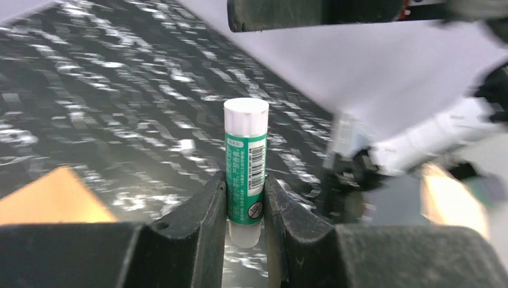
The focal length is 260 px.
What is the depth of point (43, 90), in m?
0.436
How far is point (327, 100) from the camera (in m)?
0.809
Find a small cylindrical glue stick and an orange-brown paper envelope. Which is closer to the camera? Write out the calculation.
Small cylindrical glue stick: at (245, 110), depth ≈ 10.6 cm
Orange-brown paper envelope: at (55, 200), depth ≈ 36.7 cm
Comparison: 10.6 < 36.7
Answer: small cylindrical glue stick
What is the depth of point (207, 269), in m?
0.078
